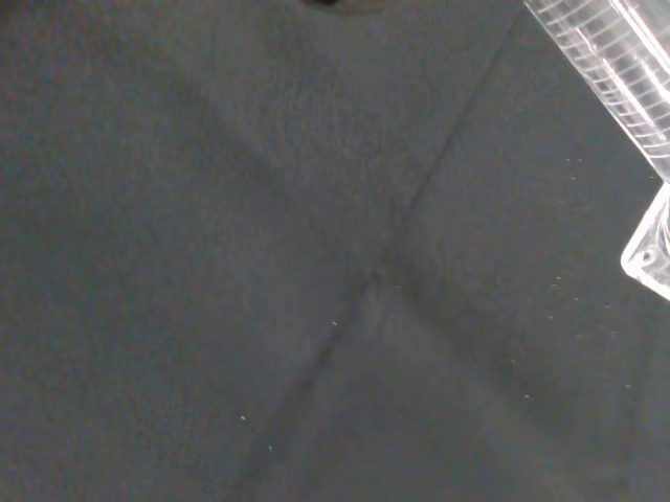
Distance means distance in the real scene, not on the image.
Input: I'm wondering how far the spot at pixel column 161, row 52 is from the spot at pixel column 297, row 429. No need to be exact. Say it as you would aloud.
Output: sixteen centimetres
Input: I'm wondering how far the spot at pixel column 209, row 73 is from the spot at pixel column 232, row 260. No need to be exact. Say it as you would aloud.
Output: eight centimetres
Input: I'm wondering how far the spot at pixel column 140, row 70 is from the spot at pixel column 626, row 450. No need to be exact. Say it as you would aloud.
Output: thirty-five centimetres
Input: Which is farther out, the spot at pixel column 7, row 430 or the spot at pixel column 297, row 429?
Output: the spot at pixel column 297, row 429
